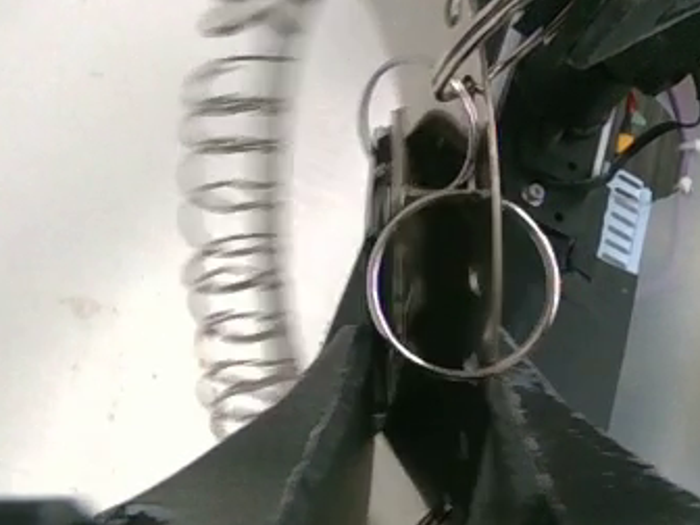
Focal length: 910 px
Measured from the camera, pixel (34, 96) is 478 mm away.
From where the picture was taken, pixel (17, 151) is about 464 mm away.
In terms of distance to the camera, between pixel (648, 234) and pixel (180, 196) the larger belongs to pixel (648, 234).
